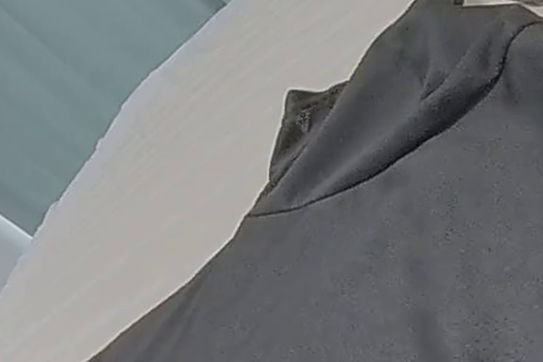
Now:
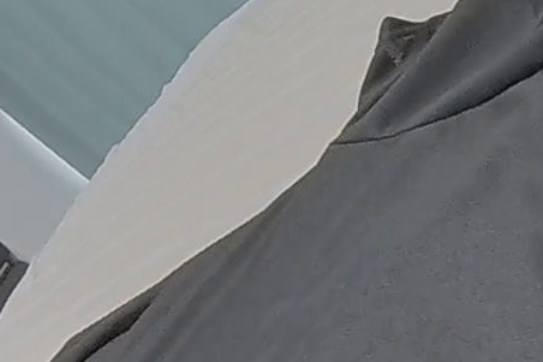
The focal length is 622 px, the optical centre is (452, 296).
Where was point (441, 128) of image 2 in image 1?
[339, 200]
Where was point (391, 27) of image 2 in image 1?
[296, 98]
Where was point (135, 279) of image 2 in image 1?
[80, 347]
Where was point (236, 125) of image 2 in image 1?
[166, 188]
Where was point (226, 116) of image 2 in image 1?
[157, 177]
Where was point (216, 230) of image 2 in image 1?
[152, 297]
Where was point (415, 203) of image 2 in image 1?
[318, 275]
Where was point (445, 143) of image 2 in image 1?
[343, 216]
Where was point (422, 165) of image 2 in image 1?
[324, 238]
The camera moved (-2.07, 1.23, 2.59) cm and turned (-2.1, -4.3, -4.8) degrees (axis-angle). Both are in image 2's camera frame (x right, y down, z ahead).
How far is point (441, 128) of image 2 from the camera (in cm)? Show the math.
Same point in image 1: (339, 200)
Lens distortion: small
With the camera's turn undone = (339, 200) rotated by (2.1, 4.3, 4.8) degrees = (395, 170)
Disparity in x = 395 − 441 = -46 px
Pixels from centre = 395 − 452 = -57 px
Depth = (focal length × move right − pixels from centre × move ahead) / disparity = (622 × (-2.07) − (-57) × 2.59) / (-46) = (-1287.54 − (-147.63)) / (-46) = -1139.91 / (-46) = 24.8 cm
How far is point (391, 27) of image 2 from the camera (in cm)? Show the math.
Same point in image 1: (296, 98)
Lens distortion: too large to triangulate
Estimated depth ≈ 31.3 cm
